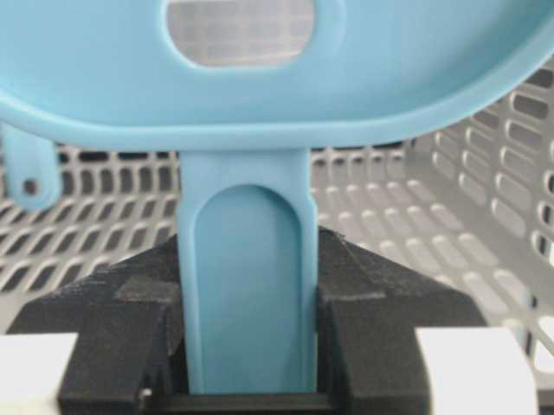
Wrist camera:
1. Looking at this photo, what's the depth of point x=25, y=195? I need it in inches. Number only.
12.3
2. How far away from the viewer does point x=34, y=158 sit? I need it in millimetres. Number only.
307
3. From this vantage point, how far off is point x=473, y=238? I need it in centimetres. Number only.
33.3
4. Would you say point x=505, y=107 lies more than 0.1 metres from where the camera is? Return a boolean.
true
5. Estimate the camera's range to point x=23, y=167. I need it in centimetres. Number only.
30.7
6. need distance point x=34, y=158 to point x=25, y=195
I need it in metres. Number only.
0.023
